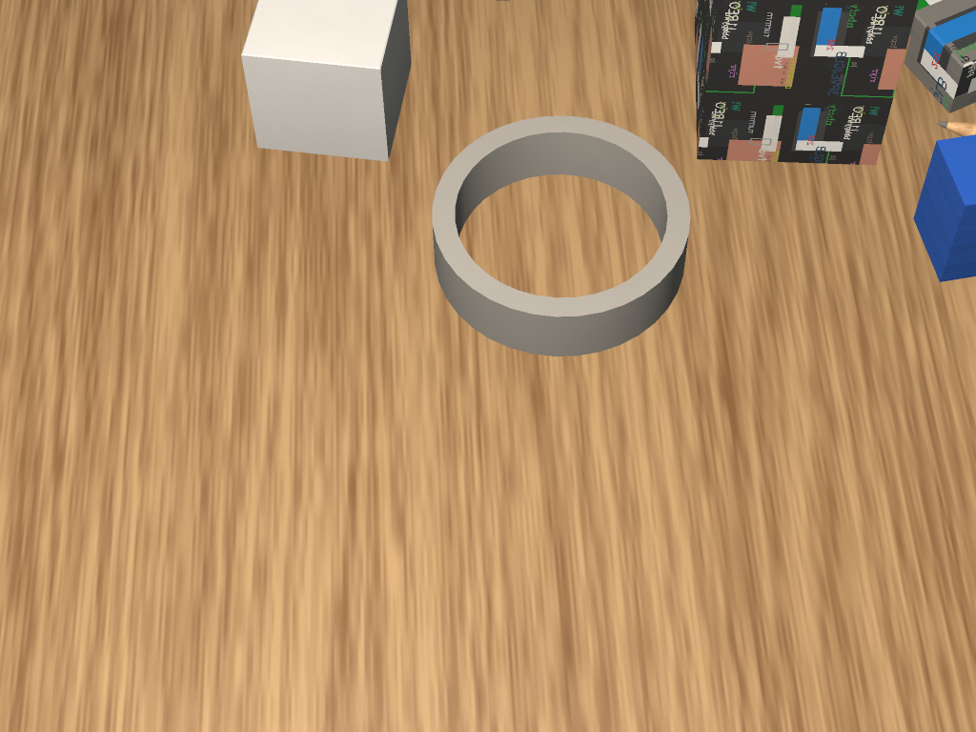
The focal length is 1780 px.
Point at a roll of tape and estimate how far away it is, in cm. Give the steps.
Location: (568, 156)
Edges: (433, 235), (687, 235)
Apparent size = 687 − 433 = 254 px
Physical size ≈ 9.0 cm
Distance from the camera = focal length × physical size / apparent size = 1780 × 9.0 / 254 = 63.1 cm
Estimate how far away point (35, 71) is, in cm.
70.9
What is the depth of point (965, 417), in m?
0.61
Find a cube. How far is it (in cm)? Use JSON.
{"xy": [328, 75], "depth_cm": 64.6}
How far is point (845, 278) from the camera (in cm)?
64.7
